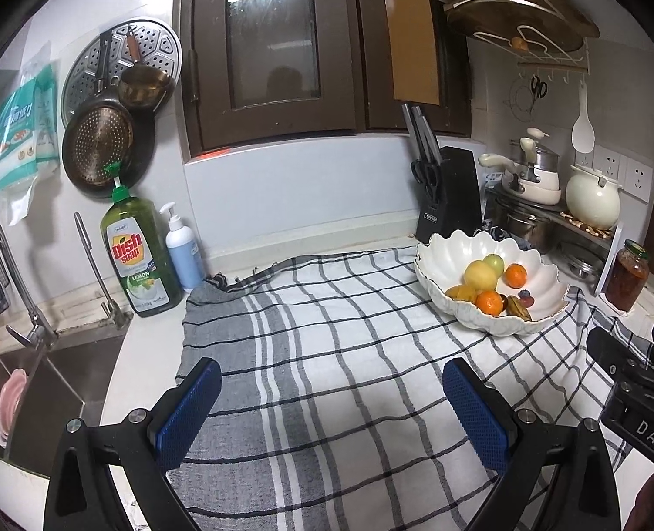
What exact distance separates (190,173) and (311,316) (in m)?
0.36

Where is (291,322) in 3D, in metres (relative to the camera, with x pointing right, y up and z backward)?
(-0.057, -0.089, -0.411)

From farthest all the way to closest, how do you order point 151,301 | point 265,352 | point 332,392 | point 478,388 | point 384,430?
point 151,301 > point 265,352 > point 332,392 > point 384,430 > point 478,388

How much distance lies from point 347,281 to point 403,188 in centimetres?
29.5

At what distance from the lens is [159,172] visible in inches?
17.14

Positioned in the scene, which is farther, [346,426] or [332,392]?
[332,392]

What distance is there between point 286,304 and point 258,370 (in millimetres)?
142

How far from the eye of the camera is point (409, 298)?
0.44m

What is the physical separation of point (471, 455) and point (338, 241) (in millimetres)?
508

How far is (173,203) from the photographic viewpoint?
42.6 cm

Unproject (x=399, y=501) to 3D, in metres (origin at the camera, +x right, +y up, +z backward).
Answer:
(0.066, -0.215, -0.167)

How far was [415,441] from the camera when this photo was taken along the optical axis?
22.3 centimetres

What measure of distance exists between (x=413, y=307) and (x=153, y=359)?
438 millimetres

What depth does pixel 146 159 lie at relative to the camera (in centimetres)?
40.8

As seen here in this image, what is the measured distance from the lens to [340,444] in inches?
9.09

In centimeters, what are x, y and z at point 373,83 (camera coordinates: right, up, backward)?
(11.1, 45.0, -54.0)

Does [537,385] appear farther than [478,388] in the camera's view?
Yes

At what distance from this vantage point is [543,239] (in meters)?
0.52

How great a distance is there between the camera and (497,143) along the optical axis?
0.63 meters

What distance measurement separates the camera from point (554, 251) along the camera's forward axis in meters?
0.55

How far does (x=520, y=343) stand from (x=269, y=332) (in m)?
0.39

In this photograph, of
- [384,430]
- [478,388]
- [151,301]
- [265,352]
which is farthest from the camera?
[151,301]

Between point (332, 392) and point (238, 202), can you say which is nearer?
point (332, 392)
